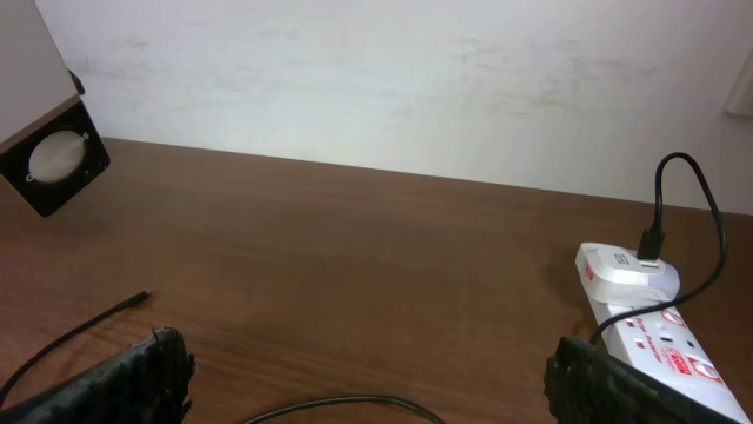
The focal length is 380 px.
Robot, how far forward along the tool axis is the white plug adapter at <626, 282> from your fingertips? Reply in plain English.
=> 19.4 cm along the approach axis.
Which way is the white plug adapter at <626, 282> from the fingertips, left or right, and how far? Reply in plain English.
=> Roughly 21.1 cm right.
